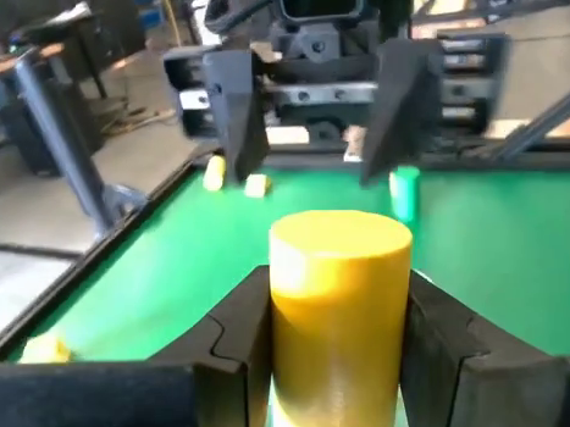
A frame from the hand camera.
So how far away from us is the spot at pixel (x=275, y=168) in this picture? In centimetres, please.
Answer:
About 67.7 centimetres.
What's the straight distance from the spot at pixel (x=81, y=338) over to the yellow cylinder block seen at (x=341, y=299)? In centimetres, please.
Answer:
About 44.0 centimetres.
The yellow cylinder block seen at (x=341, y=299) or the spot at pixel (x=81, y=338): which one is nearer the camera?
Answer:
The yellow cylinder block seen at (x=341, y=299).
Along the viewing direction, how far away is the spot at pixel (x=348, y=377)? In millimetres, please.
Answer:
About 78 millimetres.
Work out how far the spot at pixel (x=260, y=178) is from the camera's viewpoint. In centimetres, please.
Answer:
About 62.5 centimetres.
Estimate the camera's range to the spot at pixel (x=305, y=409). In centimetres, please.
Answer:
About 8.2 centimetres.
